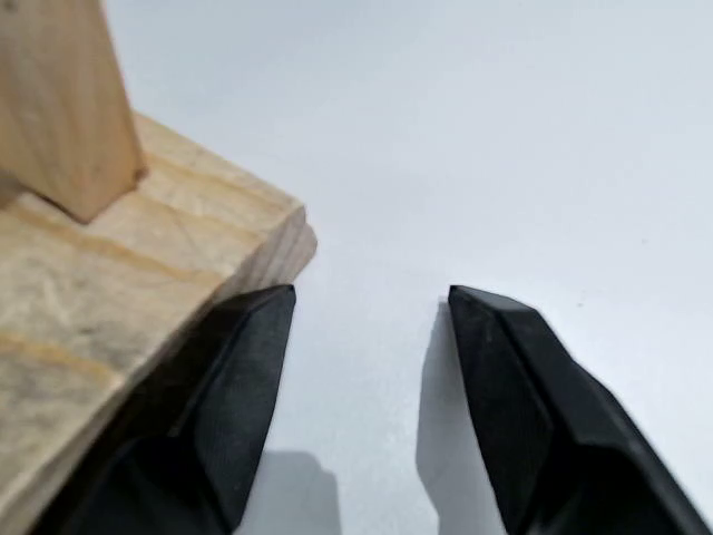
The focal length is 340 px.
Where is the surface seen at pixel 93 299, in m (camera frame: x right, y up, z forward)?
(-0.055, -0.003, 0.069)

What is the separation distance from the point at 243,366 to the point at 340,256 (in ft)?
0.17

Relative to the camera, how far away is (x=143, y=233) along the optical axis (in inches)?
3.12

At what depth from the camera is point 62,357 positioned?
0.06m

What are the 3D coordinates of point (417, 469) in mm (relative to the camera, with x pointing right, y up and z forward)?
(13, -46, 84)

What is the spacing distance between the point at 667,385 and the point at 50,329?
0.485 ft

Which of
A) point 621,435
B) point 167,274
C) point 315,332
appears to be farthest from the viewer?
point 315,332

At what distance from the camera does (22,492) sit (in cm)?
5.2

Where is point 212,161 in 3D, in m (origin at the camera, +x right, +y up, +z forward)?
(-0.043, 0.034, 0.096)

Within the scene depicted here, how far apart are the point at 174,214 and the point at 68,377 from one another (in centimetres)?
4.1

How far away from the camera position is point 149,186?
8.6cm

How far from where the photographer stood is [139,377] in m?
0.06

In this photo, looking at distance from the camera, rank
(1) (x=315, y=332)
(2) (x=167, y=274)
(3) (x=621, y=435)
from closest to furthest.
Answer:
(3) (x=621, y=435) < (2) (x=167, y=274) < (1) (x=315, y=332)

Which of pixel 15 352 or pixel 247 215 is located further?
pixel 247 215

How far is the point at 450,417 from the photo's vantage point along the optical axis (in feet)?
0.29

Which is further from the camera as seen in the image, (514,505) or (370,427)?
(370,427)

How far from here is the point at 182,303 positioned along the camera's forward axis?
7.2cm

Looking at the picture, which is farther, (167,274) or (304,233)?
(304,233)

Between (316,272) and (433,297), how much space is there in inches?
1.47

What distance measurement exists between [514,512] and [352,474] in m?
0.04

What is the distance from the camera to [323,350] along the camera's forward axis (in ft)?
0.32

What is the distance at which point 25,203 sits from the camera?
0.250ft
